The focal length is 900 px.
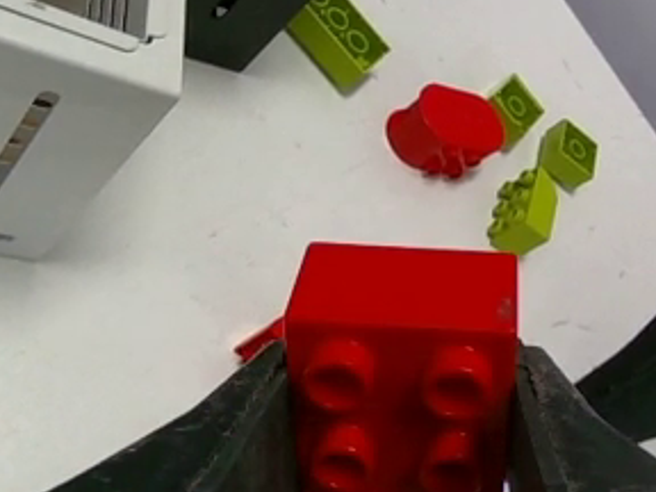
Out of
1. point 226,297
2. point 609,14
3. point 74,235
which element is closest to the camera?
point 74,235

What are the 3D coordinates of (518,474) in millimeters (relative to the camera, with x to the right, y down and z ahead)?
(27, 32, 123)

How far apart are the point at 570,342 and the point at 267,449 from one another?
0.438 meters

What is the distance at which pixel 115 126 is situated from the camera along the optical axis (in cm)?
28.5

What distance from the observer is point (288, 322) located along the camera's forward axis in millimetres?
123

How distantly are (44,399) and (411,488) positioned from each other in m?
0.244

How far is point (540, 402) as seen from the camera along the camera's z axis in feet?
0.361

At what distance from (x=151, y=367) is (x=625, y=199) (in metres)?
0.383

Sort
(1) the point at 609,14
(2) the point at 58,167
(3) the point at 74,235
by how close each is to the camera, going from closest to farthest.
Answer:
(2) the point at 58,167 → (3) the point at 74,235 → (1) the point at 609,14

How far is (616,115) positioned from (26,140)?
0.484m

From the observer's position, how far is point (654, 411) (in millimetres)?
206

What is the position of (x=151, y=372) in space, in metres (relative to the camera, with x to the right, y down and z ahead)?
(-0.071, 0.052, 0.375)

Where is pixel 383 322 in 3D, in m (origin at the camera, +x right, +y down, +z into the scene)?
(0.008, 0.010, 0.121)

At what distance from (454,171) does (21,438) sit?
0.912ft

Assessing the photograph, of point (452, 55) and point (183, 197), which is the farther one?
point (452, 55)

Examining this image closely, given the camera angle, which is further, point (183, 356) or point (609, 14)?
point (609, 14)

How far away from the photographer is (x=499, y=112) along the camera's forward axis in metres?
0.545

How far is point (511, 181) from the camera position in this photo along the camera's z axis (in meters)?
0.539

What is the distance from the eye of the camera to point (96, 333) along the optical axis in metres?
0.369

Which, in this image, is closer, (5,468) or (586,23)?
(5,468)

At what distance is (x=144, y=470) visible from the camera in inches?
3.67

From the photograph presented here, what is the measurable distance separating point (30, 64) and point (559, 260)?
1.233ft

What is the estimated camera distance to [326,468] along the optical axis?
133 mm
